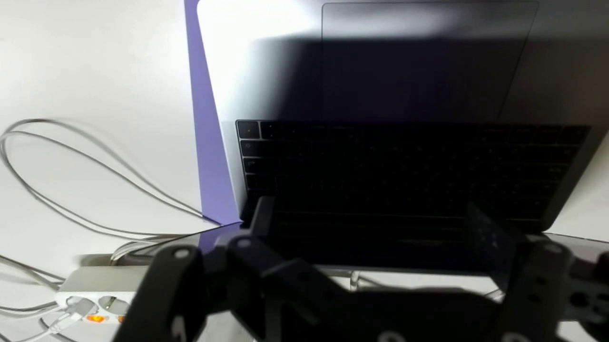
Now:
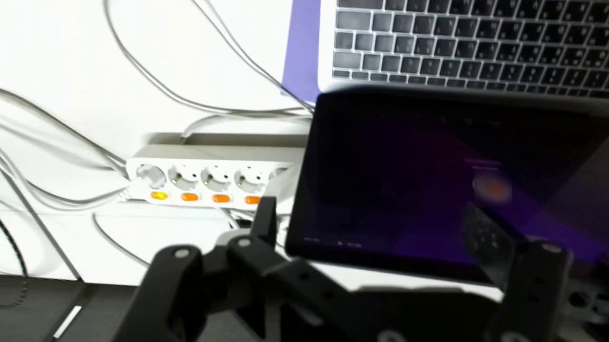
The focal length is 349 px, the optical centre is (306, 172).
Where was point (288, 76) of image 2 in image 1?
[207, 206]
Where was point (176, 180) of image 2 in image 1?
[109, 304]
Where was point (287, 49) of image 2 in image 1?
[200, 186]
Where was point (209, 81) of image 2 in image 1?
[127, 213]
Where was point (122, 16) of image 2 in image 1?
[21, 164]
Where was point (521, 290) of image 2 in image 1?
on the gripper
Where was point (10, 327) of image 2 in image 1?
out of view
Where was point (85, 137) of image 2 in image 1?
[13, 261]
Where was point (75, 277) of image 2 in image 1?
out of view
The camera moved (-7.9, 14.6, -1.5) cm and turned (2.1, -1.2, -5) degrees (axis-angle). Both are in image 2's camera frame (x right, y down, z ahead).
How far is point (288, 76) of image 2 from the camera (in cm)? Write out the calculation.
In image 1: (207, 206)
Lens distortion: small
Corrected for the turn = (207, 206) rotated by (-2.1, 1.2, 5) degrees = (211, 210)
Shift in y = 210 − 76 = 134 px
Pixels from centre = 210 − 172 = 38 px
Depth = (focal length × move down − pixels from centre × move ahead) ÷ shift = (349 × 14.6 − 38 × (-1.5)) ÷ 134 = (5095.4 − (-57)) ÷ 134 = 5152.4 ÷ 134 = 38.5 cm
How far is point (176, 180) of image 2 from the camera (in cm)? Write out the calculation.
In image 1: (109, 304)
Lens distortion: small
Corrected for the turn = (109, 304) rotated by (-2.1, 1.2, 5) degrees = (105, 300)
Shift in y = 300 − 180 = 120 px
Pixels from centre = 300 − 172 = 128 px
Depth = (focal length × move down − pixels from centre × move ahead) ÷ shift = (349 × 14.6 − 128 × (-1.5)) ÷ 120 = (5095.4 − (-192)) ÷ 120 = 5287.4 ÷ 120 = 44.1 cm
